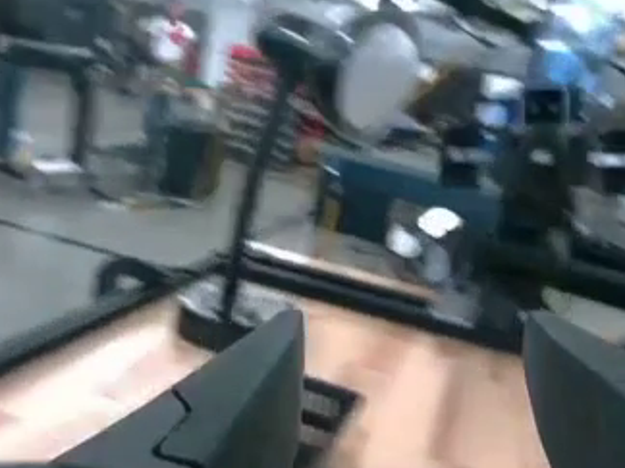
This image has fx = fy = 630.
> Would the bin at (321,401) remain out ahead of the end effector after it moves 10 cm forward? Answer yes or no.
Yes
> What move in the plane perpendicular to the gripper's axis makes the tool tip face the bin at (321,401) head-on (cm)?
left by 3.8 and down by 19.9
